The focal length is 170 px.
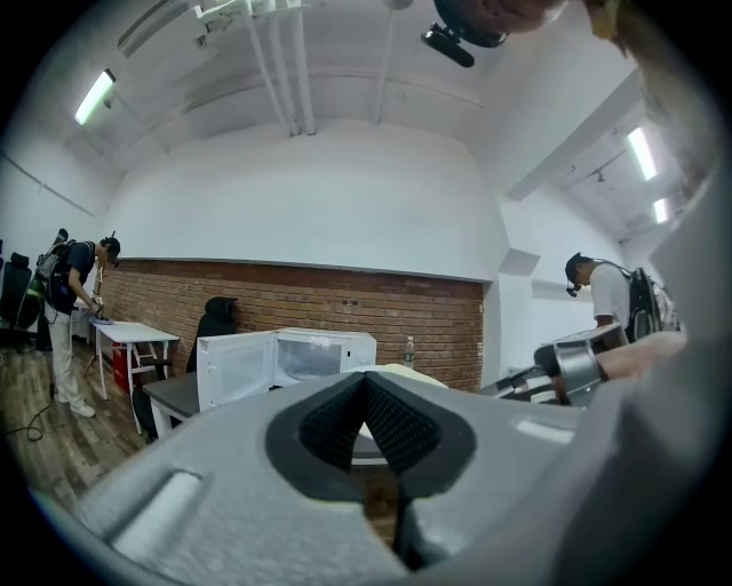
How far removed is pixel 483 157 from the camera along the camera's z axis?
134.6cm

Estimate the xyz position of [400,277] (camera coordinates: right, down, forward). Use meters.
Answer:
(0.263, -0.103, 1.304)

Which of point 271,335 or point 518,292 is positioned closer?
point 271,335

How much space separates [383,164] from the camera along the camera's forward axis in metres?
1.32

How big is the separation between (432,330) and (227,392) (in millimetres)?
1262

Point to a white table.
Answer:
(126, 334)

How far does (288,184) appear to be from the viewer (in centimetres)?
121.9

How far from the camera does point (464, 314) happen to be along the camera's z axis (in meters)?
1.29

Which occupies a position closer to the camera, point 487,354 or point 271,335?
point 271,335

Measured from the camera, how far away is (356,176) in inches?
50.12

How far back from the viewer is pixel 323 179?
1.25 meters

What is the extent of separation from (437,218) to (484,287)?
0.72m

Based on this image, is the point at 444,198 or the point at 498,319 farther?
the point at 444,198

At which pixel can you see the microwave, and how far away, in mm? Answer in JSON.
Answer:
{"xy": [309, 358], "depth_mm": 929}

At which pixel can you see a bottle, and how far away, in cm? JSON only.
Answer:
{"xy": [408, 350], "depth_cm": 113.5}

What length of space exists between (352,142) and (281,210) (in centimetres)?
97.0

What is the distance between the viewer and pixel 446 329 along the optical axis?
49.66 inches

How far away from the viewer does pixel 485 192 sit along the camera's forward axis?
134.0 centimetres

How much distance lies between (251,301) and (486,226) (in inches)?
81.20

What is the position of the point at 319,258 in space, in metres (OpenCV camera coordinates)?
(-0.317, -0.223, 1.134)
